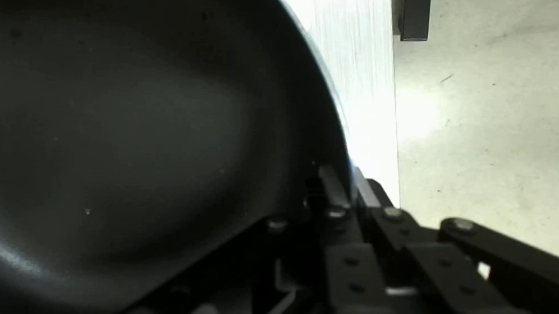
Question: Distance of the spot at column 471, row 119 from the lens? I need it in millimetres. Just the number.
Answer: 1291

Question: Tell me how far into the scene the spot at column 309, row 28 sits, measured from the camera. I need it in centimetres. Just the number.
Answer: 32.8

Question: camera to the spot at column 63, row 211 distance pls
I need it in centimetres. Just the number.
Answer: 21.7

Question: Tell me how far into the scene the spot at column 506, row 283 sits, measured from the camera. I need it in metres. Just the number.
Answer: 0.112

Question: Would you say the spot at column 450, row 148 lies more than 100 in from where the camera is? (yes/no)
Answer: No.

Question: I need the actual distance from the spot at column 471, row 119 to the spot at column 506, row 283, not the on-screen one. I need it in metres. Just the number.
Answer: 1.301

